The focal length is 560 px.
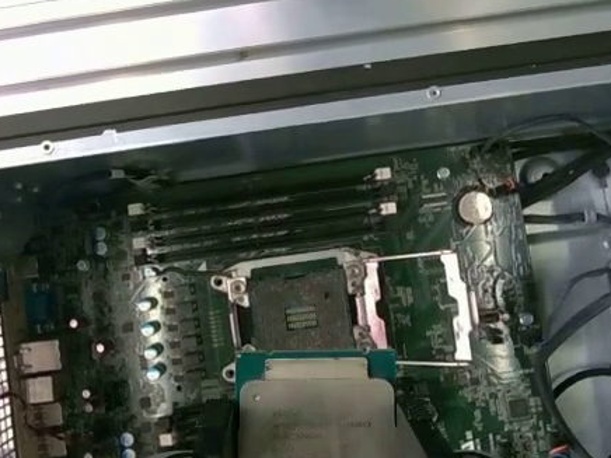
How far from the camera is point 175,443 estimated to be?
0.319 meters

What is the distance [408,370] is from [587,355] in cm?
11.6

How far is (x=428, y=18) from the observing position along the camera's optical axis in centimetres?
36.8

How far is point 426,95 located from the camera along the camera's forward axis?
0.196 m

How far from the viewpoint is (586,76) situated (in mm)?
197

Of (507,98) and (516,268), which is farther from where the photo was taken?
(516,268)

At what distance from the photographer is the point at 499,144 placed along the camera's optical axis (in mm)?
345

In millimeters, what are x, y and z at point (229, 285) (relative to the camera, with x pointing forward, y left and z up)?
(336, 46, -34)

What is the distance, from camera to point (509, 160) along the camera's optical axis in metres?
0.347

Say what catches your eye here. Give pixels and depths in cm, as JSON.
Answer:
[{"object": "cpu cover", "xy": [461, 311], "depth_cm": 29.5}]

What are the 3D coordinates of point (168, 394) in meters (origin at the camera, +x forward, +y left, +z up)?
(0.336, 0.083, -0.100)

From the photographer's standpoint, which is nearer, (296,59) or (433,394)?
(433,394)

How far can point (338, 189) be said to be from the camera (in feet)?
1.117

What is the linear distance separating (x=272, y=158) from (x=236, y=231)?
0.171 feet

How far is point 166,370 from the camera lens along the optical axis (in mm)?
335

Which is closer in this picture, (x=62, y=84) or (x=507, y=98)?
(x=507, y=98)

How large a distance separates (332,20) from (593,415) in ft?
0.993

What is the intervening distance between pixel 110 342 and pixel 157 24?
0.212 meters
